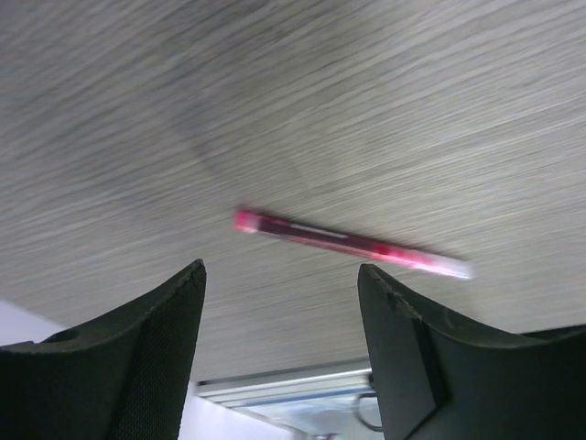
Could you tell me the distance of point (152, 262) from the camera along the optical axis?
21.9 cm

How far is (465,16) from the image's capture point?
10.9 cm

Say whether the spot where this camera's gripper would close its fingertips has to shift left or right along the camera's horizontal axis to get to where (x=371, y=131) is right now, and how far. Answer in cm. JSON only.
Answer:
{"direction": "right", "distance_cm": 3.4}

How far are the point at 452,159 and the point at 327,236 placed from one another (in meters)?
0.07

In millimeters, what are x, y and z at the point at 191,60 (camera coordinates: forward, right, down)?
(122, -35, -55)

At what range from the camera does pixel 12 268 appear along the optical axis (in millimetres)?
225

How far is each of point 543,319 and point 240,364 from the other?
272mm

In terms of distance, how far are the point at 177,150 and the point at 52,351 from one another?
0.11 metres

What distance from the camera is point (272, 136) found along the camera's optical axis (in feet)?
0.48

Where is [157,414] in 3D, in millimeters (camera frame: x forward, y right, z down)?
(90, -34, 49)

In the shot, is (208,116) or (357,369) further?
(357,369)

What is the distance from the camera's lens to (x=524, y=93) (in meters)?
0.13

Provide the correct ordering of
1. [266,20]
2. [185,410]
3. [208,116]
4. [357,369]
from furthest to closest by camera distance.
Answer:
[185,410] → [357,369] → [208,116] → [266,20]

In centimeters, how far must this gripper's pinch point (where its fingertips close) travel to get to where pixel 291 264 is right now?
7.0

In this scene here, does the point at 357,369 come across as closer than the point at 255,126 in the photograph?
No

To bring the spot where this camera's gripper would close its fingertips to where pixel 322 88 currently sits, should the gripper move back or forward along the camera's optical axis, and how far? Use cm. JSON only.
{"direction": "back", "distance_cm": 2.0}

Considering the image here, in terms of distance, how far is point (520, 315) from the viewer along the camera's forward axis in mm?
272

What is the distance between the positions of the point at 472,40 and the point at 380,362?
108mm

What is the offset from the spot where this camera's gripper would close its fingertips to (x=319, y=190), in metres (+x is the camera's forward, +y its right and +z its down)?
(0.020, 0.015, -0.033)

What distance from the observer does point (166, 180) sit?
0.542 feet

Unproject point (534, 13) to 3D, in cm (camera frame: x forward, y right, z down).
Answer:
(10.9, 7.3, -6.4)

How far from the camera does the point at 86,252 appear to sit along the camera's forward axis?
21.1cm

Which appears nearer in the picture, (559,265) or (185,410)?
(559,265)

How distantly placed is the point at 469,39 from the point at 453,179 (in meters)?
0.06

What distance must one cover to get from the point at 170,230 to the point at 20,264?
0.361 ft

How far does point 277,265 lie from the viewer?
220mm

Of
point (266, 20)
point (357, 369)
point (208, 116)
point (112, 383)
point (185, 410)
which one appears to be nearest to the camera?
point (112, 383)
